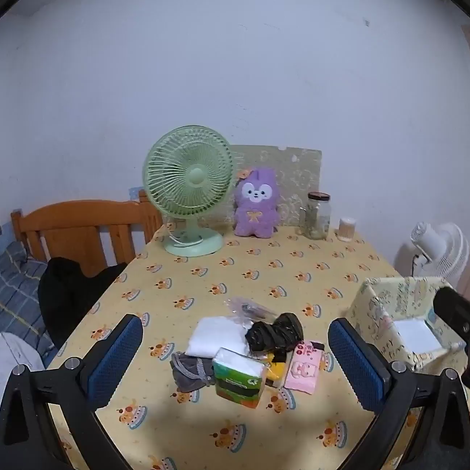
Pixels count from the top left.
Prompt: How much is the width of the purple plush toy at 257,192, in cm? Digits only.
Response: 13

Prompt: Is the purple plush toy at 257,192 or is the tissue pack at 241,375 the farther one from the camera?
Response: purple plush toy

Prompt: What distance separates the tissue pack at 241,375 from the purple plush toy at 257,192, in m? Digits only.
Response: 0.56

